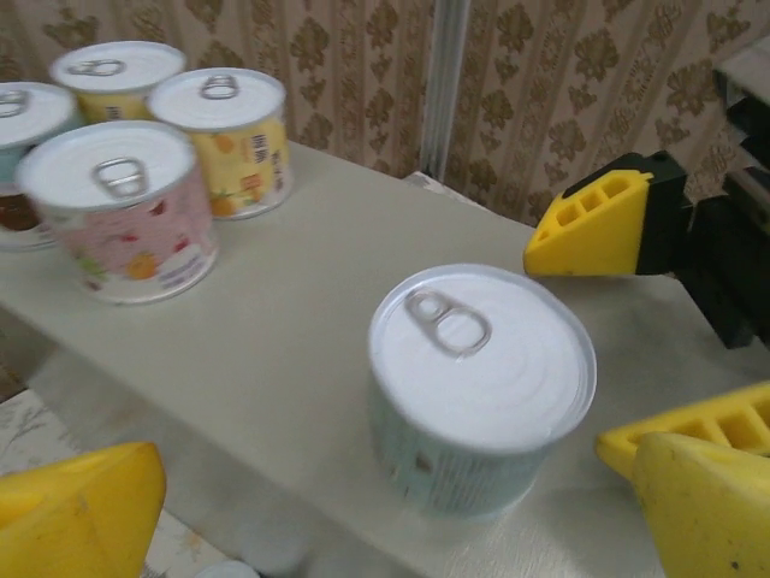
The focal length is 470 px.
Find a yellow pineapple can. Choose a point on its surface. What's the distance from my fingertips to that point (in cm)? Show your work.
Where the fingertips would meet: pixel (398, 461), depth: about 9.4 cm
Yellow pineapple can: pixel (229, 108), depth: about 26.4 cm
Forward = object depth - fingertip depth = 26.4 - 9.4 = 17.0 cm
Right of the fingertips: about -9.2 cm
Down from the fingertips: about -13.6 cm
Distance = sqrt(forward^2 + right^2 + down^2) = sqrt(17.0^2 + (-9.2)^2 + (-13.6)^2) = 23.6 cm
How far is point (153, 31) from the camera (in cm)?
49.6
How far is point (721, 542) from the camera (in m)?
0.07
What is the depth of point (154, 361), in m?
0.22
